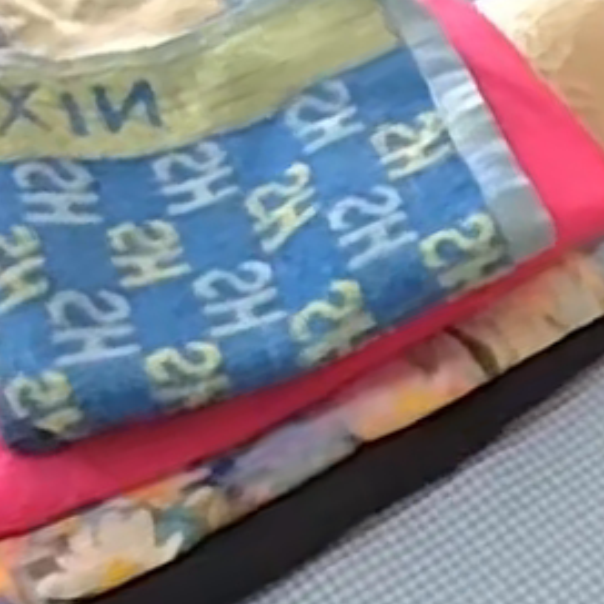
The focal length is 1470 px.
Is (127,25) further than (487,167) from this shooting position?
Yes

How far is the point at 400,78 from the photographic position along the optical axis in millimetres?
593

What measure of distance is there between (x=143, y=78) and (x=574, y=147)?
0.180 metres

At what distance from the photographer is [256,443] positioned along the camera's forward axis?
548mm

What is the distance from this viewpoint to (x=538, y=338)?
558mm

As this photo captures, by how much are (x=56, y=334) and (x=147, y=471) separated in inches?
2.32

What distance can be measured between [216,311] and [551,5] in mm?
201

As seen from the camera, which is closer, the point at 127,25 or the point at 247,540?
the point at 247,540

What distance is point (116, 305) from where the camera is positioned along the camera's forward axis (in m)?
0.547

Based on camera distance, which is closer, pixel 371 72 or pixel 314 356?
pixel 314 356

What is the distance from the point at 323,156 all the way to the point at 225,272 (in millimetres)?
60

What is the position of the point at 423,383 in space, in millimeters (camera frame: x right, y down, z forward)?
(45, 31, 550)

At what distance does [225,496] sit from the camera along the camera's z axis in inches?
20.79

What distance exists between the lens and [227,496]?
0.528 metres

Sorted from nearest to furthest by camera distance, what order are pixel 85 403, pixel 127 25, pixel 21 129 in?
pixel 85 403 < pixel 21 129 < pixel 127 25

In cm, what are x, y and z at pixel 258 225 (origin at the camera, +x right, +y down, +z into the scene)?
(-1.6, -2.9, 57.2)

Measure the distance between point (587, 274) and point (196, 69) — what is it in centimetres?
18.2

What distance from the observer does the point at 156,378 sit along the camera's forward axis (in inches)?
20.55

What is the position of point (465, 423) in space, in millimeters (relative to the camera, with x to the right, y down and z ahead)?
(63, 47, 563)

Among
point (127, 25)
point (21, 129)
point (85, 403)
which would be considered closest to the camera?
point (85, 403)

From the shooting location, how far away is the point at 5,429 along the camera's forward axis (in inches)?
20.67

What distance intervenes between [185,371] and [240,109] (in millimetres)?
137

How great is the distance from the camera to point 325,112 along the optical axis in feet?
1.944
